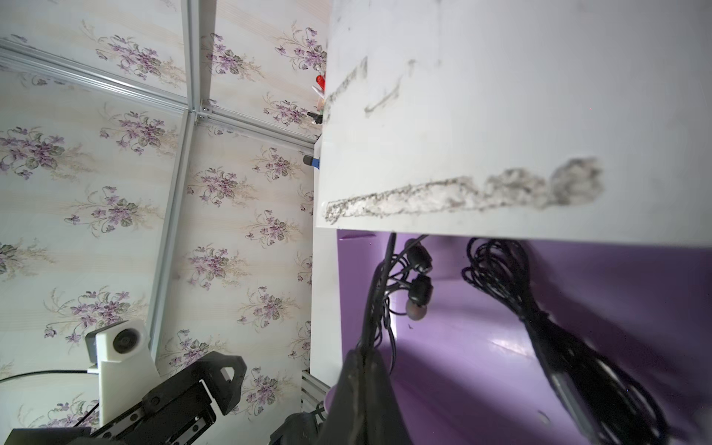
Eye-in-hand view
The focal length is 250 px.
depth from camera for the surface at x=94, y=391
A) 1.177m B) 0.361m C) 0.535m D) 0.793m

C

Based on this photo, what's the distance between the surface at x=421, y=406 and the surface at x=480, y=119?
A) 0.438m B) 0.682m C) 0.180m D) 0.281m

C

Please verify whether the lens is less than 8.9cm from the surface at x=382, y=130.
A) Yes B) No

B

